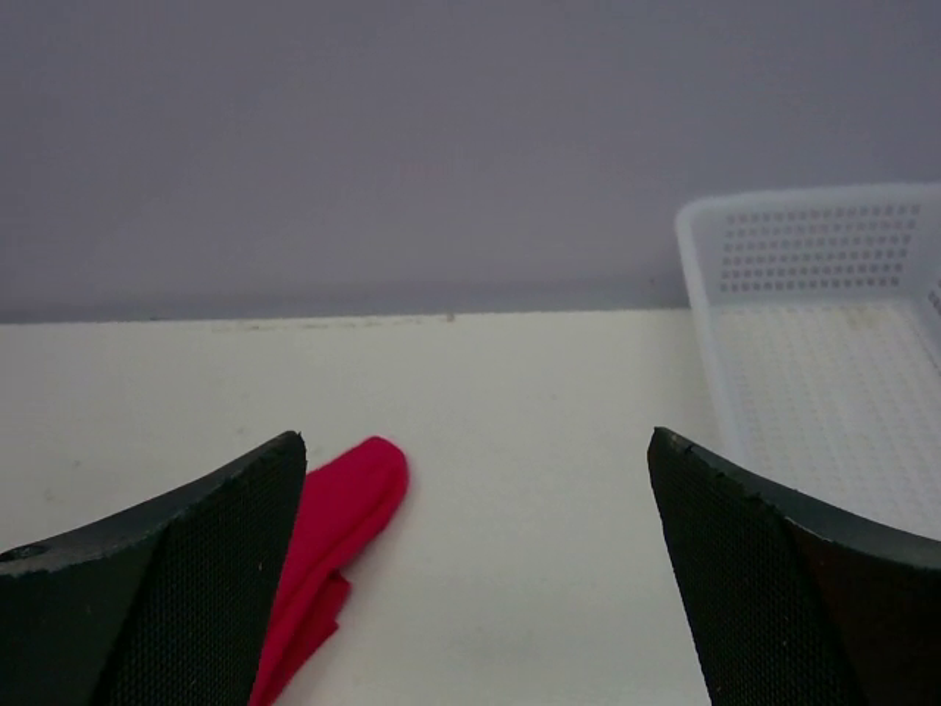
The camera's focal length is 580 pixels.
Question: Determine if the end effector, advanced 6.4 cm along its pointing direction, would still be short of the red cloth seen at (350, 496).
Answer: yes

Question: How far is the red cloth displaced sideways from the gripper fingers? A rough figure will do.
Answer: left: 10 cm

